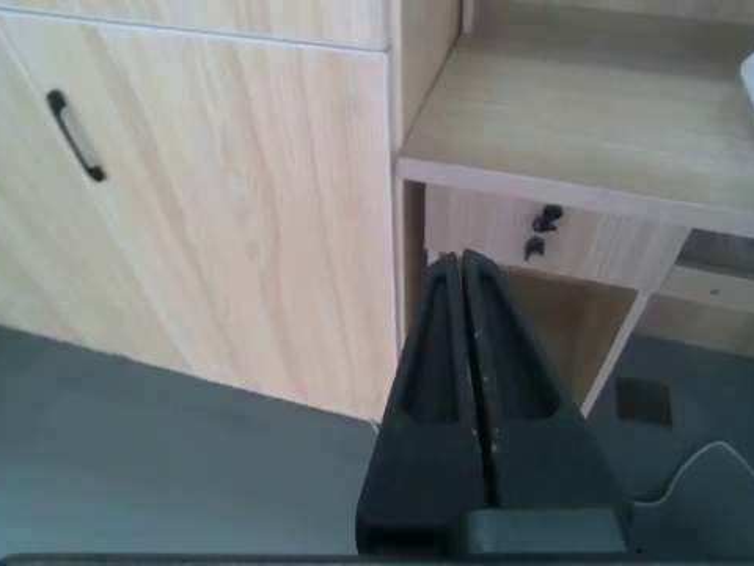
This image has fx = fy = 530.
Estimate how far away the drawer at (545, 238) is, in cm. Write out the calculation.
Physical size ≈ 26.6 cm
Edges: (427, 218), (674, 260)
Size in the image = √((674 − 427)² + (260 − 218)²) = 251 px
Distance = focal length × physical size ÷ size in the image = 530 × 26.6 ÷ 251 = 56.2 cm
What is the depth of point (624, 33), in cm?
70.1
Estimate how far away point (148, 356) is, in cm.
99.2
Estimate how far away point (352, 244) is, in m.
0.635
